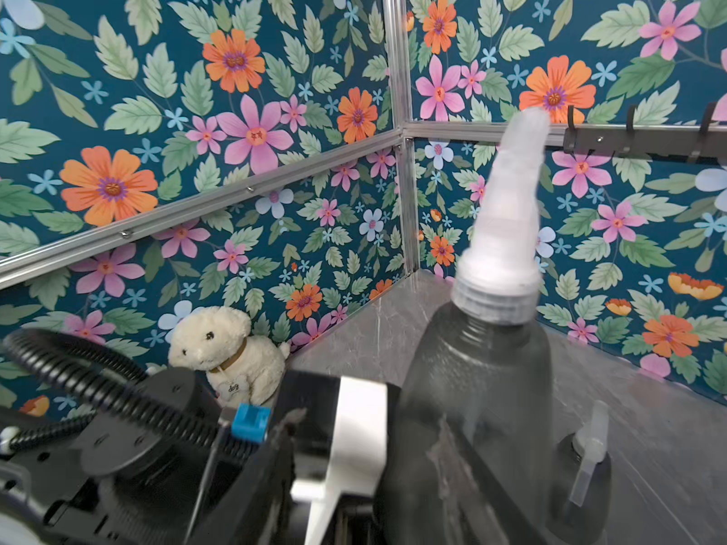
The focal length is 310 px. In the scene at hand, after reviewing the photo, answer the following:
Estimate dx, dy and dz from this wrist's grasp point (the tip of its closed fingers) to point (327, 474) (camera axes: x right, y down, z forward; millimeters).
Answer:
(-11, 21, 18)

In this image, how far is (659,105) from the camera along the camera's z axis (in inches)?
17.40

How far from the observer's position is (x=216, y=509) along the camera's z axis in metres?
0.062

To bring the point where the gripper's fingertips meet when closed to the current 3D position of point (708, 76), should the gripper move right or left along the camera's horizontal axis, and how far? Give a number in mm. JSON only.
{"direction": "right", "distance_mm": 443}

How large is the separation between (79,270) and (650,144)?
873 millimetres

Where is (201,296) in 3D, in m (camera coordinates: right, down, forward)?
(-0.327, 0.044, 0.612)

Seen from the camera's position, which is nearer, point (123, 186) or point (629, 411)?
point (123, 186)

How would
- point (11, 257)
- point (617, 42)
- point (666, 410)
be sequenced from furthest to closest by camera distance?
point (666, 410) → point (617, 42) → point (11, 257)

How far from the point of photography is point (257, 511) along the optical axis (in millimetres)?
67

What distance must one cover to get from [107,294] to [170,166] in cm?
22.8

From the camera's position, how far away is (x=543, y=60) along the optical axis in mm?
520

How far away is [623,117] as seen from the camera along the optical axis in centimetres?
47.6

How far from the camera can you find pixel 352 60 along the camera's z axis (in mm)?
662

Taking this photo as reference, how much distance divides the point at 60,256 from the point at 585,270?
0.895 metres

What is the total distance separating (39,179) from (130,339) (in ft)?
0.897

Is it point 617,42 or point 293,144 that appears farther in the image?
point 293,144

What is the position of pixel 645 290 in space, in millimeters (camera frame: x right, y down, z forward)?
(496, 30, 554)

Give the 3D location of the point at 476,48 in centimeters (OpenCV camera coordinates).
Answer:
(21.8, -40.5, 59.2)

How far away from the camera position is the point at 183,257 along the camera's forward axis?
565mm

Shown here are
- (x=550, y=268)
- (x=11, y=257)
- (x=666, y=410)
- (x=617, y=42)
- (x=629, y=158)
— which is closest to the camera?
(x=11, y=257)

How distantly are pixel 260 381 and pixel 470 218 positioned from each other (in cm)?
59.9

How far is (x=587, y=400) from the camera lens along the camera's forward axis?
0.562 metres

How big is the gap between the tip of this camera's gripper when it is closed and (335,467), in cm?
2.6

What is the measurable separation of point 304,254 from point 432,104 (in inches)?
17.44

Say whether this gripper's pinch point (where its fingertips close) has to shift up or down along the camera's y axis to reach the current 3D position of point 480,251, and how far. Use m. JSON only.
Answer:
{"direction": "up", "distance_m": 0.056}

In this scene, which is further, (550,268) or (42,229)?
(550,268)

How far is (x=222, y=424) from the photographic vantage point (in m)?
0.128
